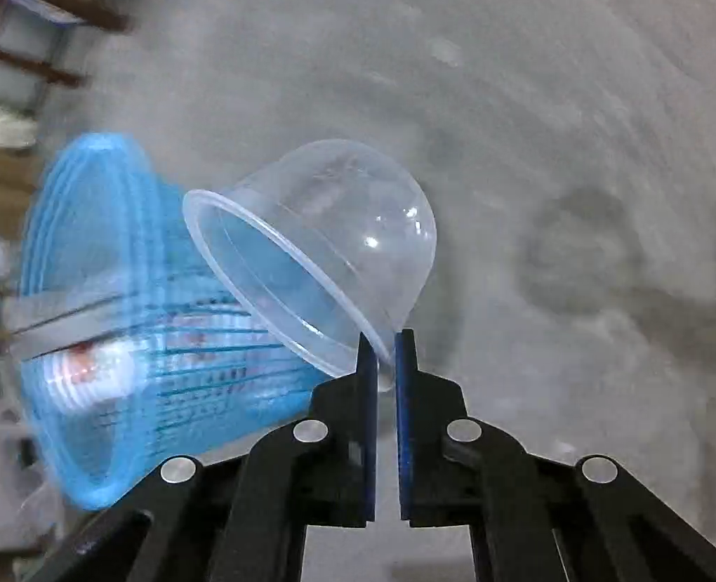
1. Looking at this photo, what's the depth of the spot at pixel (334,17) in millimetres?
474 millimetres
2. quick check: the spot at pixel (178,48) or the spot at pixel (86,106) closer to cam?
the spot at pixel (178,48)
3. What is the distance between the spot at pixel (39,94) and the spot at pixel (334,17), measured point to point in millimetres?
1434 millimetres
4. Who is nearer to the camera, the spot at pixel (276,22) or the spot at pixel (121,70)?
the spot at pixel (276,22)
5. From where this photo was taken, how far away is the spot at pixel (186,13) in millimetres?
666 millimetres
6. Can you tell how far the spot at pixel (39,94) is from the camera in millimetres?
1179 millimetres
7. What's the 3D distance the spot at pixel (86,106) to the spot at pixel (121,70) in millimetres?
188 millimetres
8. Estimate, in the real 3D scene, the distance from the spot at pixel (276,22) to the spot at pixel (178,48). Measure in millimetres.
263 millimetres
